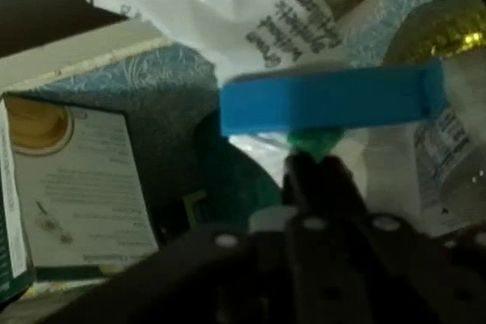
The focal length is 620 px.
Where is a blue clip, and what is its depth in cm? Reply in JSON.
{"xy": [330, 100], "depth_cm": 15.1}
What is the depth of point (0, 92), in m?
0.345
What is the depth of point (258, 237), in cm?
13.0
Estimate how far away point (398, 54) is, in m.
0.406
